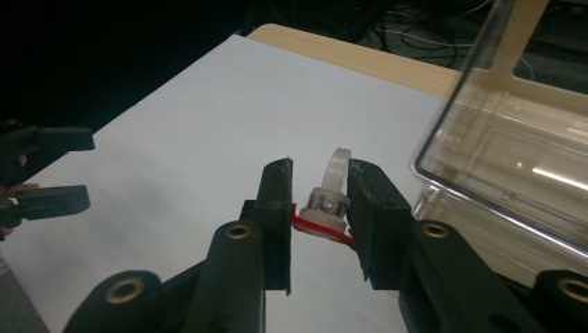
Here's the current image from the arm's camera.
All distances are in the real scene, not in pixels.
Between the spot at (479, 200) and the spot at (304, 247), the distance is 17.6 cm.
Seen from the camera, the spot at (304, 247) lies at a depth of 31.2 cm.
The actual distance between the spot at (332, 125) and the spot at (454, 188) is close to 23.9 cm.
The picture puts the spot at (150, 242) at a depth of 34.1 cm.
